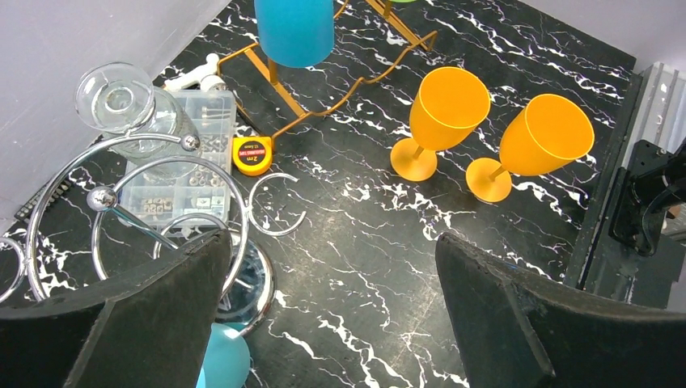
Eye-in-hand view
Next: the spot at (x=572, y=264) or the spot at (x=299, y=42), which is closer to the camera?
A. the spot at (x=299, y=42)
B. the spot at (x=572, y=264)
A
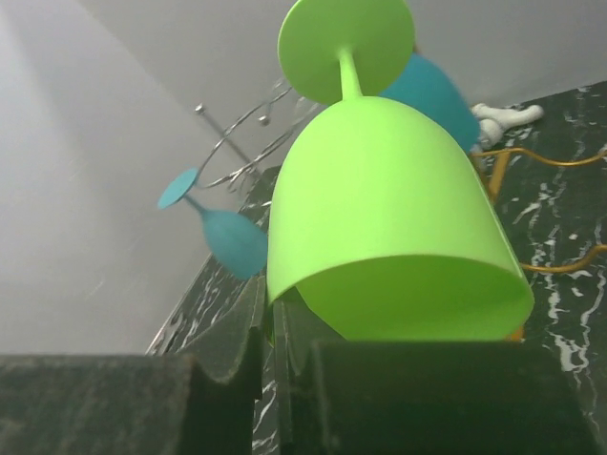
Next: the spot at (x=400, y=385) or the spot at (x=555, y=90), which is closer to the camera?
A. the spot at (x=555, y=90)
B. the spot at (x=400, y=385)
B
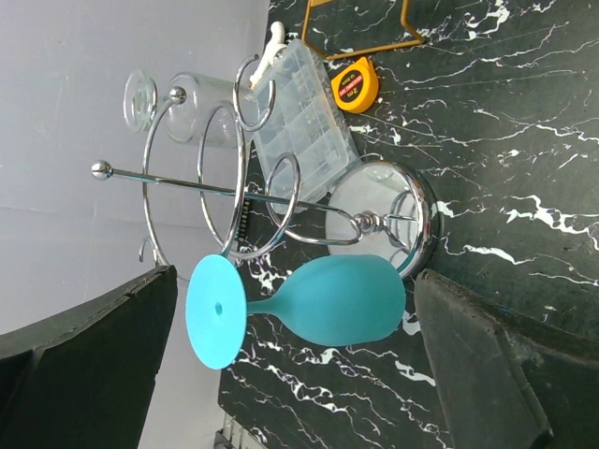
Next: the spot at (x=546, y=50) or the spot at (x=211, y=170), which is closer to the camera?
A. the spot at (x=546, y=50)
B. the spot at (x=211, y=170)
A
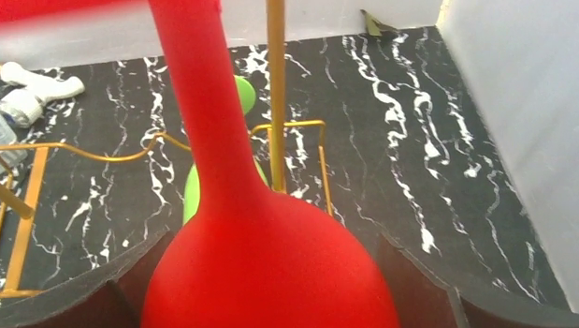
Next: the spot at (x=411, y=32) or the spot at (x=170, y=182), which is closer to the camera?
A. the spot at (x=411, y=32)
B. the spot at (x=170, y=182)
B
